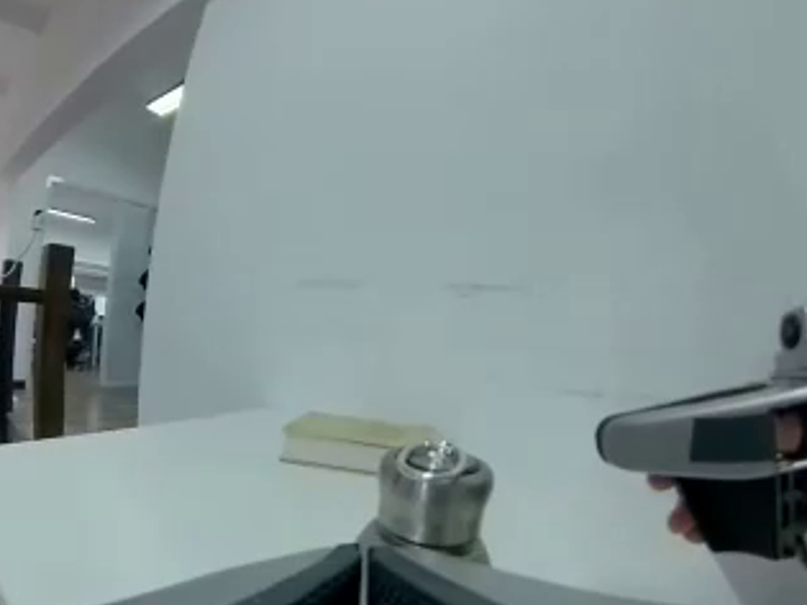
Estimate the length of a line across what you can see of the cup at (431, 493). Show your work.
Real size ≈ 4.7 cm
Edges: (381, 482), (486, 505)
Size in pixels = √((486 - 381)² + (505 - 482)²) = 107 px
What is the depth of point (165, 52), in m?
1.387
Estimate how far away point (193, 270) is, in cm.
100.9
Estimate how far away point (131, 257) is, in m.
4.543
